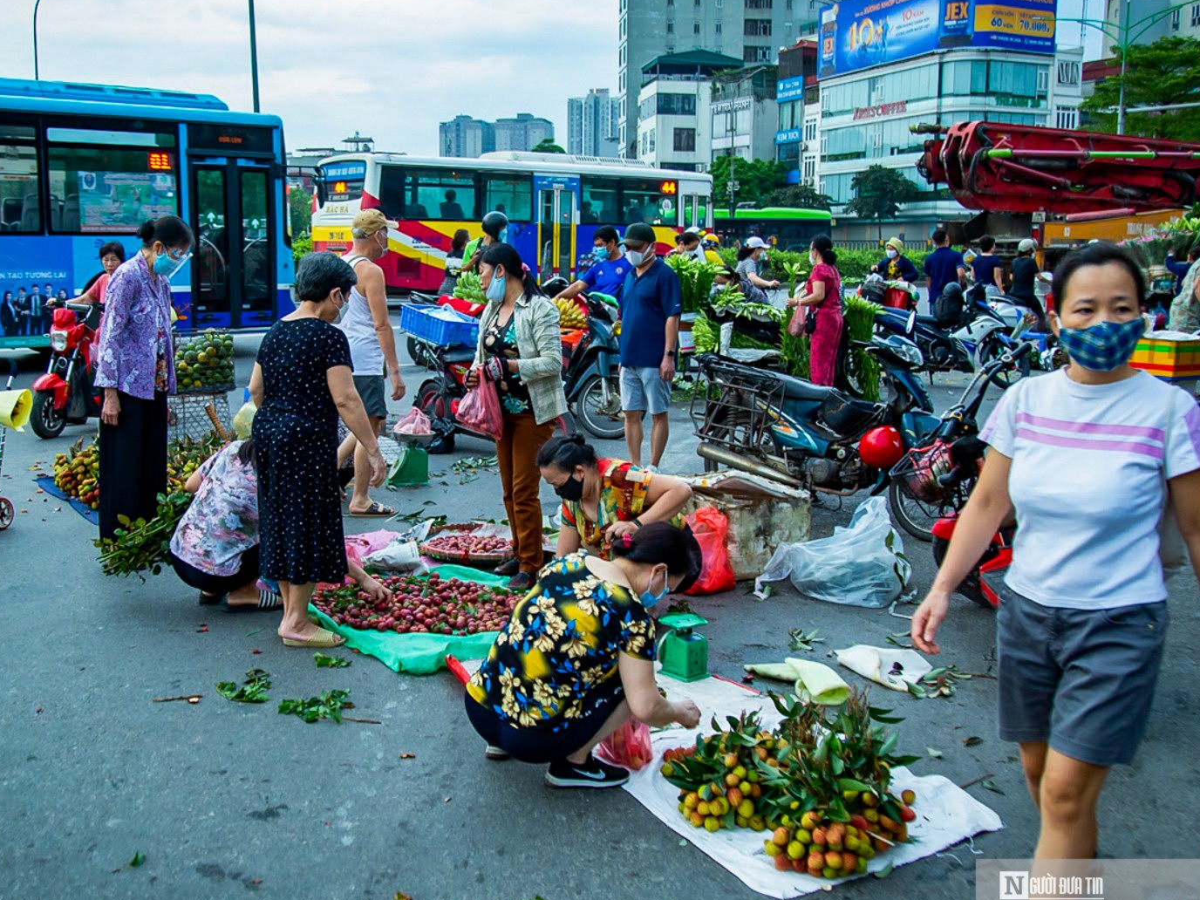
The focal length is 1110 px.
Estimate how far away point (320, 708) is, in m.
4.461
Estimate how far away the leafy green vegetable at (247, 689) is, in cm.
458.2
